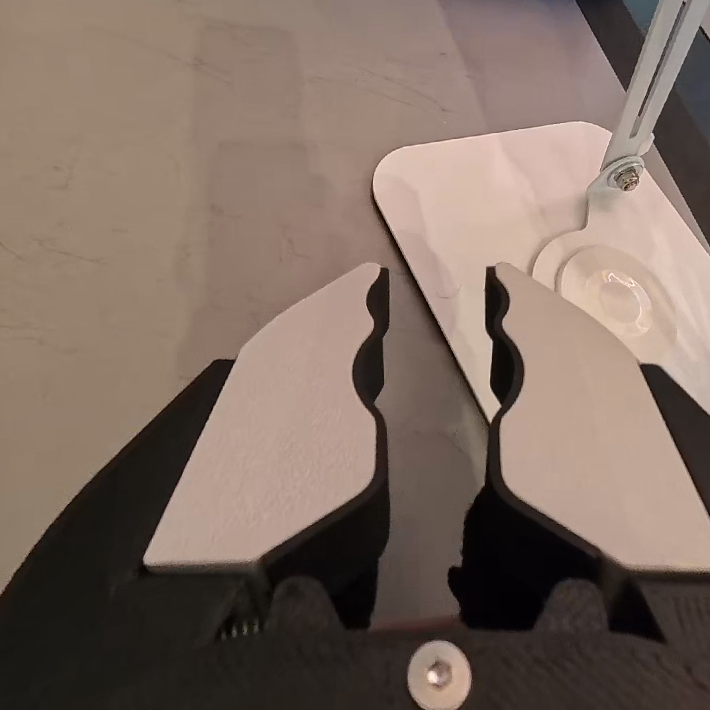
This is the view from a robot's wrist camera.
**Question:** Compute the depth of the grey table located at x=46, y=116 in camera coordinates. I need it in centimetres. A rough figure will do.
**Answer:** 23

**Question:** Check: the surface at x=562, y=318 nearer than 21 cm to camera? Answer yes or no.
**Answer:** yes

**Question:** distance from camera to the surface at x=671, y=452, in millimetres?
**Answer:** 72

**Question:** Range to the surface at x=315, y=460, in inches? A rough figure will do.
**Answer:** 3

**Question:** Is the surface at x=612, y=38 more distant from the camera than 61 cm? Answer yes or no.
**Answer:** no

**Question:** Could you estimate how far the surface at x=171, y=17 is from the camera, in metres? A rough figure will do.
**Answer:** 0.27

